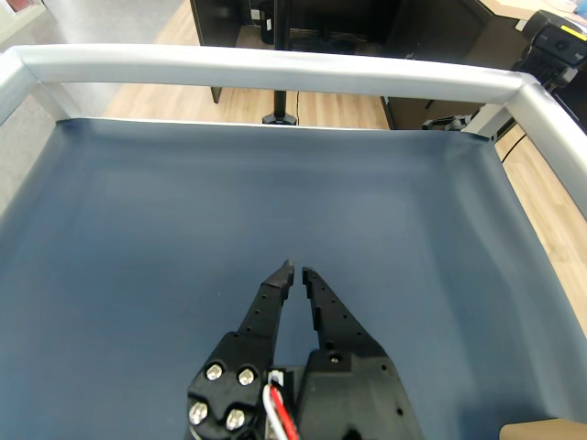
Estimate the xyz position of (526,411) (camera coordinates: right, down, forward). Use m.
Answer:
(0.217, 0.173, 0.196)

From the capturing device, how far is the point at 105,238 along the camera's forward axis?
25.3 centimetres

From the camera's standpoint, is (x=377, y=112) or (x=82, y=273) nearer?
(x=82, y=273)

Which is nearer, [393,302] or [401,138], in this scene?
[393,302]

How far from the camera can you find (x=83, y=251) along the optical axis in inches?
9.64

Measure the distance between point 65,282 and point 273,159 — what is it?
27.0cm

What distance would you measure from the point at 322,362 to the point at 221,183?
25.4 centimetres

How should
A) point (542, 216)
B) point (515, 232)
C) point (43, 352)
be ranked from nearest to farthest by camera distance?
1. point (43, 352)
2. point (515, 232)
3. point (542, 216)

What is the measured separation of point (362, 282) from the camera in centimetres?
24.7

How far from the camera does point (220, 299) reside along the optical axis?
232 millimetres

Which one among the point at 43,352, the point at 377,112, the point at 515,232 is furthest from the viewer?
the point at 377,112

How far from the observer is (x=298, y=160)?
31.6 cm

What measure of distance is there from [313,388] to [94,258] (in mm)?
274

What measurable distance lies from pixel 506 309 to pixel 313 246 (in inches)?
8.52

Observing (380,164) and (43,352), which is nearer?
(43,352)

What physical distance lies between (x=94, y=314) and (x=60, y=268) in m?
0.069

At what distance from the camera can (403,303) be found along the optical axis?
239mm

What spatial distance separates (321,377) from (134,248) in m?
0.251

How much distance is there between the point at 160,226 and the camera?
0.264 metres

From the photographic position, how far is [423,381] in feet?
0.678

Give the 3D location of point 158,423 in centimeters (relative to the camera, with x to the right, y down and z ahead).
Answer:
(-10.4, 16.6, 18.1)

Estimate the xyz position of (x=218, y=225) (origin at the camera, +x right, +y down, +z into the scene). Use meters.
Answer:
(-0.081, 0.008, 0.269)

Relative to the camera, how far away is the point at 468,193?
1.005 ft
